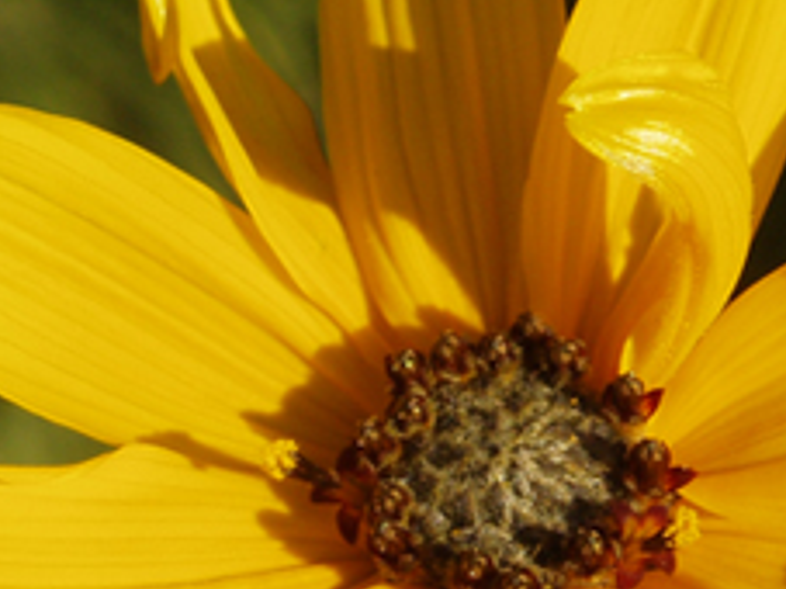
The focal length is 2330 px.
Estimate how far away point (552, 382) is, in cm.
9.9
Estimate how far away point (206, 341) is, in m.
0.10
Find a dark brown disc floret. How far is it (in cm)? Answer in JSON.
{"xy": [507, 476], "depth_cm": 9.7}
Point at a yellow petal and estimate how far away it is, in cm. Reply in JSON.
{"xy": [431, 25], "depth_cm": 9.6}
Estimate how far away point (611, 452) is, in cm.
9.7
